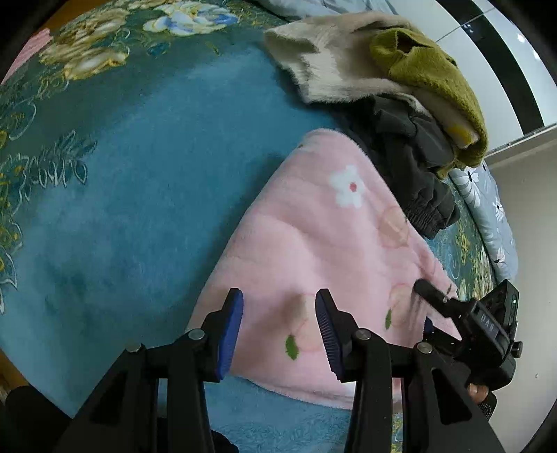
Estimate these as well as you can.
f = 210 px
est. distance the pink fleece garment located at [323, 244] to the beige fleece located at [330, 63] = 10.8 in
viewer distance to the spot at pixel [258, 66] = 9.2 in
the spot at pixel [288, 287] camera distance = 5.6 in
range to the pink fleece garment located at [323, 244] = 6.4 in
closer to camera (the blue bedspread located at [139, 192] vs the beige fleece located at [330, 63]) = the blue bedspread
